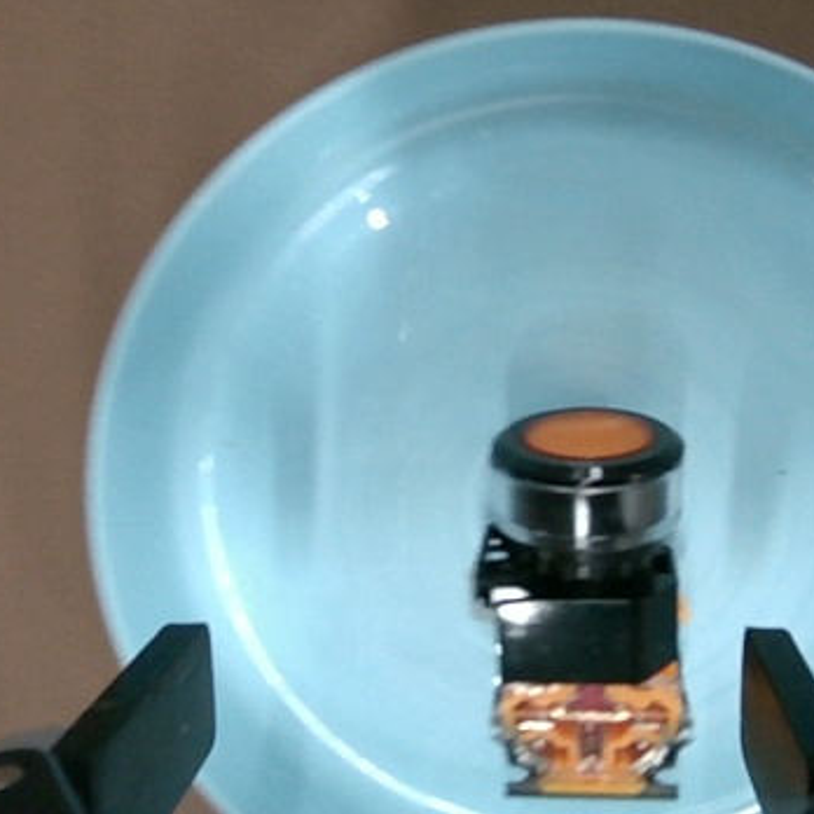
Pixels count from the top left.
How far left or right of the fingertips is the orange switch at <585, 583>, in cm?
1.9cm right
